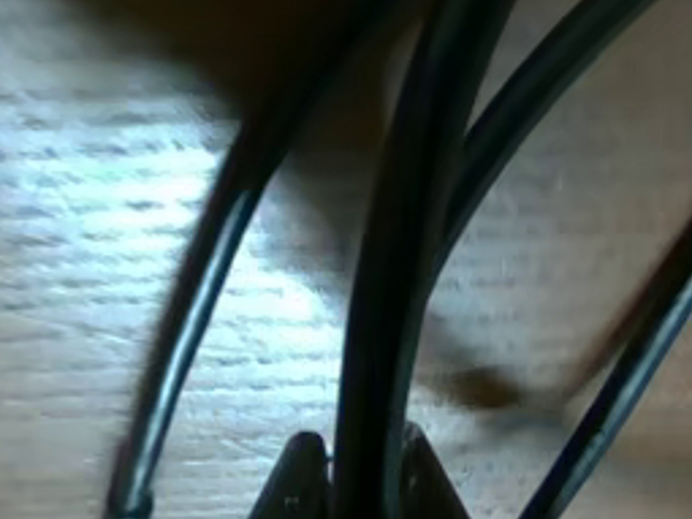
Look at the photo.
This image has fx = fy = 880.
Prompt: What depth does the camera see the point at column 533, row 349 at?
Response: Looks like 12.4 cm.

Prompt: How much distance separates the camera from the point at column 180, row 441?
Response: Close to 12.9 cm.

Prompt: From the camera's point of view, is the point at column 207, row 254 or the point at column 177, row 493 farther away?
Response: The point at column 177, row 493 is deeper.

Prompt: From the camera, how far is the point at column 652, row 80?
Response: The depth is 9.9 cm.

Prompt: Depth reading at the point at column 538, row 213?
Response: Depth: 10.9 cm.

